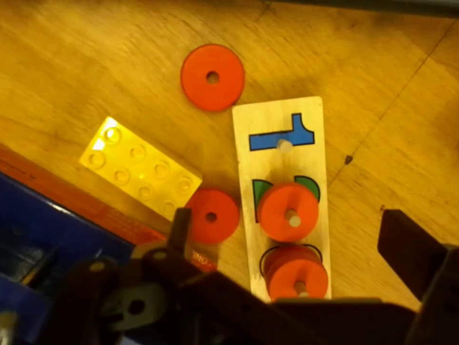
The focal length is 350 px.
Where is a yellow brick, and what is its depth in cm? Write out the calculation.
Pixel: (139, 165)
Edges: (93, 139), (188, 199)
Size in pixels = sqrt((188 - 93)**2 + (199 - 139)**2) = 112 px
Actual size ~ 6.2 cm
Depth = focal length * actual size / size in pixels = 350 * 6.2 / 112 = 19.4 cm
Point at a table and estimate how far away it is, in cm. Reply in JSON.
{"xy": [416, 96], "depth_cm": 21.5}
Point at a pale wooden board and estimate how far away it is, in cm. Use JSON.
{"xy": [258, 115], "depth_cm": 19.9}
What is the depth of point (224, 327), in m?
0.080
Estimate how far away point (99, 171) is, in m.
0.195
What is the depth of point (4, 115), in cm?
20.4
